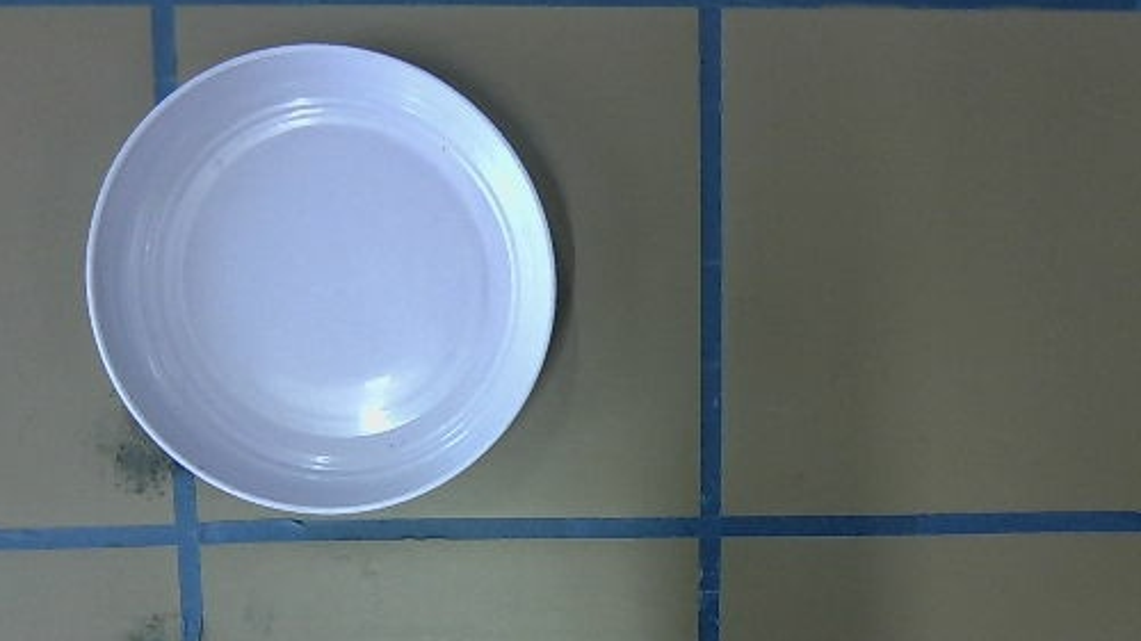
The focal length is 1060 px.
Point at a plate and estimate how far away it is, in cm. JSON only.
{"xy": [322, 281], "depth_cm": 47.3}
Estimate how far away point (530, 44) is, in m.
0.468
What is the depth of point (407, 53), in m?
0.467
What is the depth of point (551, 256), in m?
0.455
